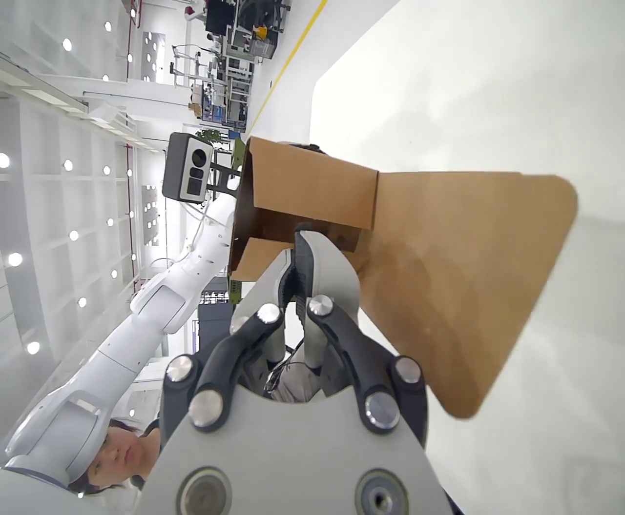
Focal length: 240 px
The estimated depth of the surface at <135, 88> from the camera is 12.4 feet.
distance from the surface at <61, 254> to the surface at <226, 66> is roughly 13.7 feet
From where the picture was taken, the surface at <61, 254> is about 11.9 feet away.
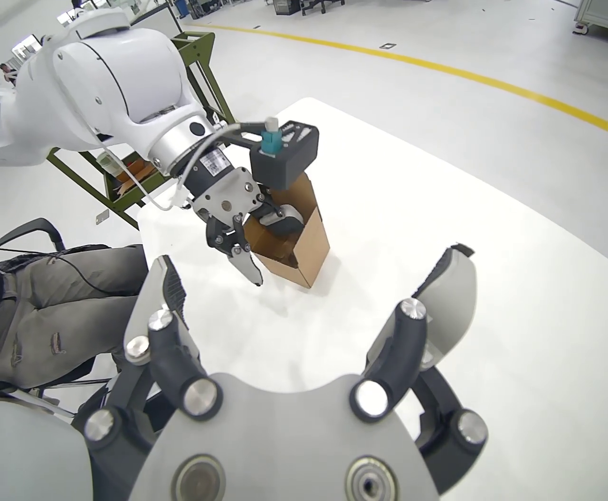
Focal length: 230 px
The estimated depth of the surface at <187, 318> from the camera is 1.3 feet.
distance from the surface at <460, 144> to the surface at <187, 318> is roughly 4.8 feet
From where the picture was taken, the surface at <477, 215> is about 1.2 feet away.
